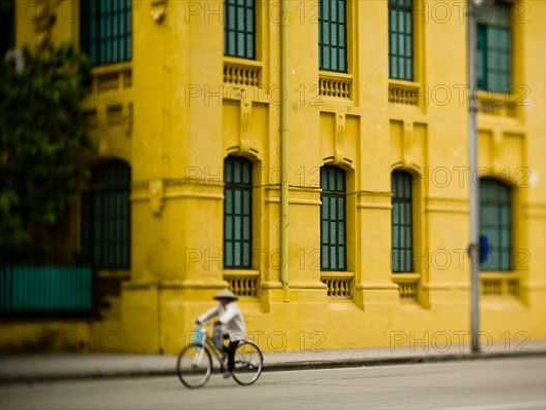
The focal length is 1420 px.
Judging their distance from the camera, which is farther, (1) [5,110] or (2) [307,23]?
(1) [5,110]

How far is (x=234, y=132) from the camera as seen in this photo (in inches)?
1032

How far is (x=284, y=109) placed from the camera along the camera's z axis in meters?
23.8

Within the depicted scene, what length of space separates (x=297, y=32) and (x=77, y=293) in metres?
10.8

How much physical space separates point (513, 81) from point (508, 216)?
360 cm

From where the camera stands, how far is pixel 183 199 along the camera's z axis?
2847 cm

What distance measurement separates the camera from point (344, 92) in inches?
941

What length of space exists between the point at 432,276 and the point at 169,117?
792 centimetres

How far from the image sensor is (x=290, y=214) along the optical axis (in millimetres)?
20577

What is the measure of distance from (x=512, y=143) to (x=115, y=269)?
1282 cm

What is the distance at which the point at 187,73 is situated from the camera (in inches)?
1035

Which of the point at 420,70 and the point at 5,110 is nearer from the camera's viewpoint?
the point at 5,110

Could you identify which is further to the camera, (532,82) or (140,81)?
(532,82)

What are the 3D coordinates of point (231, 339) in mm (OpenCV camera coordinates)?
(-689, 2230, 23491)

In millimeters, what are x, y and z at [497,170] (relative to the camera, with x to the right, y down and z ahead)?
(5913, -920, 37294)

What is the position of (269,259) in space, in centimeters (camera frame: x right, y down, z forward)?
(-6, 85, 2200)

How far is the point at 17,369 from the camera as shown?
23303 mm

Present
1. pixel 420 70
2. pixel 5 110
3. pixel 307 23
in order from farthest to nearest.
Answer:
pixel 420 70 > pixel 5 110 > pixel 307 23

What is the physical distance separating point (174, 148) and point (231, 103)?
4.82ft

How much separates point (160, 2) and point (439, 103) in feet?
26.9

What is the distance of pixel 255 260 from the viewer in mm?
22925

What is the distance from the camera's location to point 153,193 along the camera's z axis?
96.0ft

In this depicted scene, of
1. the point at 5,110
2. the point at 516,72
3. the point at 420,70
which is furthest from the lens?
the point at 516,72
